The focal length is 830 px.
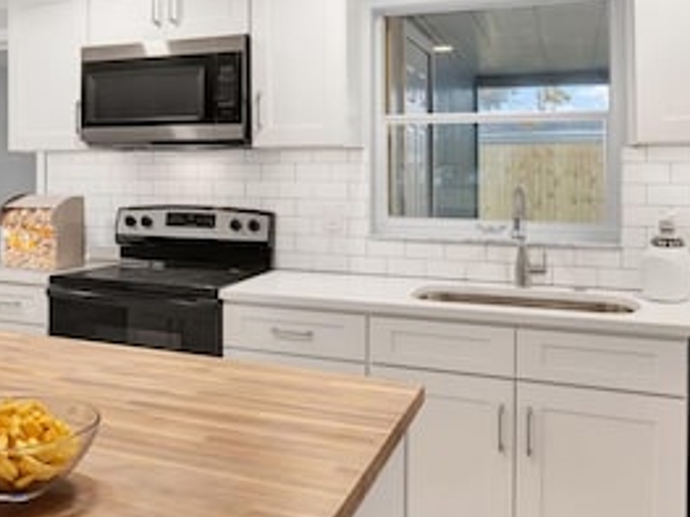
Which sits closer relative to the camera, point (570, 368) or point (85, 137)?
point (570, 368)

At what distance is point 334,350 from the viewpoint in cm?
307

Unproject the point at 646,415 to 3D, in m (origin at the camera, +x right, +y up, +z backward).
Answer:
(0.86, -0.45, -2.81)

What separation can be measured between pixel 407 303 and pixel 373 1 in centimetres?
145

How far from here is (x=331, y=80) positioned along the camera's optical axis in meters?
3.37

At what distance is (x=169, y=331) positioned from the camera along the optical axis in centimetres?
322

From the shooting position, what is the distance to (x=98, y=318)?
3313 millimetres

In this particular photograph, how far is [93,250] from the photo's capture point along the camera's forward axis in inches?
159

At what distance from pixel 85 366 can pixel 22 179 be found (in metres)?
4.33

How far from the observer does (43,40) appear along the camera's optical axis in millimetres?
3702

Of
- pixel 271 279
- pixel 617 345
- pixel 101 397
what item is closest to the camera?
pixel 101 397

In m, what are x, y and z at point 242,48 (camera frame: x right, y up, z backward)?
(-0.43, 0.87, -3.41)

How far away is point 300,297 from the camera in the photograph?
3061 mm

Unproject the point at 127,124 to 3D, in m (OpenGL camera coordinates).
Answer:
(-0.95, 0.59, -3.53)

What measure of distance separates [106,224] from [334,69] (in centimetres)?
144

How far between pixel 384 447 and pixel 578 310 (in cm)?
206

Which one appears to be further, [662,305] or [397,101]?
[397,101]

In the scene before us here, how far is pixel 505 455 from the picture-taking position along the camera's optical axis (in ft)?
9.64

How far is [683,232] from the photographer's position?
339 centimetres

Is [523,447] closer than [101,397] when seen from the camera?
No

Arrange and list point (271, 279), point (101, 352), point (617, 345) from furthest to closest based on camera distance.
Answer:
point (271, 279)
point (617, 345)
point (101, 352)

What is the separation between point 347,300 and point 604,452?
2.92 feet

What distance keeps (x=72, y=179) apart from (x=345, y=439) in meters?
3.11
